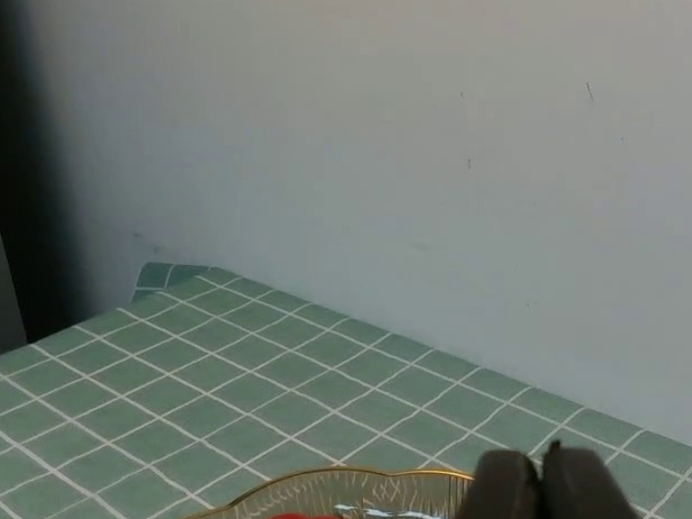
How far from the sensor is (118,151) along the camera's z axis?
958 millimetres

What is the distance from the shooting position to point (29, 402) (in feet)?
2.331

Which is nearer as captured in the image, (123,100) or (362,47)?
(362,47)

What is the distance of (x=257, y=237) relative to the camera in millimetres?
860

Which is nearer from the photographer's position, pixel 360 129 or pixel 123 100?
pixel 360 129

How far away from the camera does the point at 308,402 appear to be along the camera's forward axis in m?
0.684

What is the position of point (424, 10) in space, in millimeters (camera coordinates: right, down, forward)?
(50, -160, 652)

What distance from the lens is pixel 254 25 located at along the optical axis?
2.521 feet

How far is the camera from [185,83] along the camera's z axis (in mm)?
851

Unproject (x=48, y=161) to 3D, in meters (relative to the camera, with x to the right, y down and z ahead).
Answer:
(-0.289, -0.097, 1.056)

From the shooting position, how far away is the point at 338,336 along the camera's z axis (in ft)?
2.516

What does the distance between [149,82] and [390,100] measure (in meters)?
0.272

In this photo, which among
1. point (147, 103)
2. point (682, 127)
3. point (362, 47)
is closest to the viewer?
point (682, 127)

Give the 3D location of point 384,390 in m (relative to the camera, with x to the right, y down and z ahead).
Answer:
(0.026, 0.089, 0.692)

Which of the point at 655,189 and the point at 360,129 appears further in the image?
the point at 360,129

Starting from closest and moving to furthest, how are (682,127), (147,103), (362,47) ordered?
(682,127)
(362,47)
(147,103)

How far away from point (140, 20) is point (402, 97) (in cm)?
28.0

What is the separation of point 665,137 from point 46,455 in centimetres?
41.7

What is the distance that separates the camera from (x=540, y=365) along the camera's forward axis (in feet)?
2.249

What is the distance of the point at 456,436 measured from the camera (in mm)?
636

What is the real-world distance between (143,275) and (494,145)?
1.489 feet

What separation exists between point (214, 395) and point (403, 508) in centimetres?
20.2

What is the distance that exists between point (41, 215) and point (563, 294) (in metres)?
0.650
